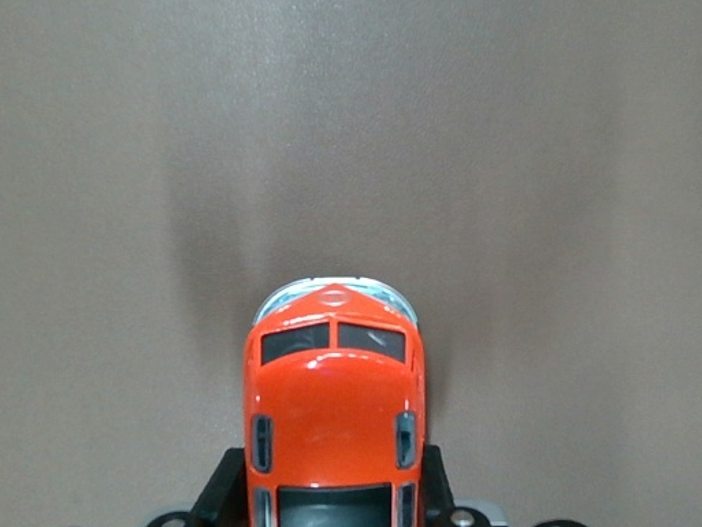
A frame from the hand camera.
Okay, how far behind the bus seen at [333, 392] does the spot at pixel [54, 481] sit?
approx. 0.052 meters
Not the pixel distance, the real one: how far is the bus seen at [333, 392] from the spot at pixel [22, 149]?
approx. 0.125 meters
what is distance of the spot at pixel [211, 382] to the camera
approx. 0.174 meters
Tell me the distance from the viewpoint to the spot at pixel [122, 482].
approx. 0.178 meters
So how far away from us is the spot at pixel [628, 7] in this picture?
approx. 0.162 meters
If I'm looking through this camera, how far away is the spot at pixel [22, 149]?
approx. 0.167 meters
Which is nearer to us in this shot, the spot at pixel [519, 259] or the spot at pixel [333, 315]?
the spot at pixel [333, 315]
